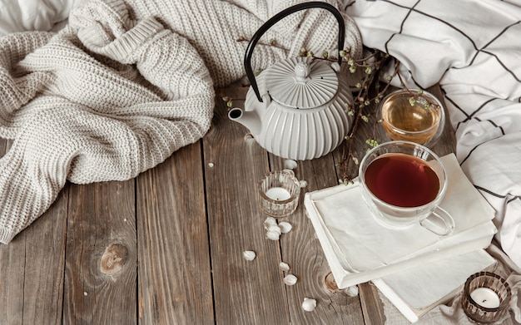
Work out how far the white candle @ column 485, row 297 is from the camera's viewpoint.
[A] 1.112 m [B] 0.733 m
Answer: A
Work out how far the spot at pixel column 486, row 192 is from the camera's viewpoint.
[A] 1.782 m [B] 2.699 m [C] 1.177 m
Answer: C
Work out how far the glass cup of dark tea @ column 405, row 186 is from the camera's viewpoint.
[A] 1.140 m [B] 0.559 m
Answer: A
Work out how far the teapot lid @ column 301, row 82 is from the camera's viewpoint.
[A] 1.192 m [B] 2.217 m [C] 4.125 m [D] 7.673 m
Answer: A
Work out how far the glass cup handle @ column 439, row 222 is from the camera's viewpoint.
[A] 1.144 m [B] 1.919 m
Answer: A
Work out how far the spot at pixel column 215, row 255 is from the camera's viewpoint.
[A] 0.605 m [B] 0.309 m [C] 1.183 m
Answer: C
